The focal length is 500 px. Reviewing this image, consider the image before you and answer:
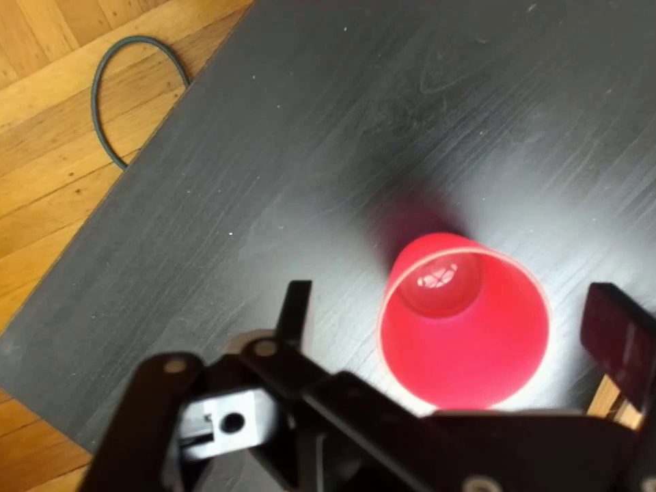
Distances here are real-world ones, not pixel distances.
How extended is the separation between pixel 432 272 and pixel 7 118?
0.727m

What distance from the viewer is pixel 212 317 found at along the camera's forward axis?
313mm

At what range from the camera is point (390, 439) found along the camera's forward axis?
80 mm

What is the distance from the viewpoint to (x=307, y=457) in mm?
97

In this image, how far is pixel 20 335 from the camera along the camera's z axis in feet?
1.063

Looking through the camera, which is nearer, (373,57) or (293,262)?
(373,57)

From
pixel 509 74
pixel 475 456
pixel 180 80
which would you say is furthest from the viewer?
pixel 180 80

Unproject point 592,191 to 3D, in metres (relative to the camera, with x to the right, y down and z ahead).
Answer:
(0.150, -0.031, 0.278)

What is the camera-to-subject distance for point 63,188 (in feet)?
2.535

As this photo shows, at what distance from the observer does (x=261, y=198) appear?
294 mm

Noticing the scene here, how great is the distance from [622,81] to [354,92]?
5.72 inches

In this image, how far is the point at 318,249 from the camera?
298 millimetres

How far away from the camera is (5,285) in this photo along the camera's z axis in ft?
2.676

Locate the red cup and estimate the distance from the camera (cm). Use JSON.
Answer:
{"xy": [468, 342], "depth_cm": 27.1}

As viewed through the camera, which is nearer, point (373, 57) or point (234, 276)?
point (373, 57)

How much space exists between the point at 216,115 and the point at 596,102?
0.210 meters

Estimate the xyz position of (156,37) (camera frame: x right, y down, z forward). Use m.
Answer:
(-0.238, -0.291, 0.713)

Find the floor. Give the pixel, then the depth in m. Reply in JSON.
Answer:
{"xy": [0, 226], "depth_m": 0.795}

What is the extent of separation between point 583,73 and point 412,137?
97 mm
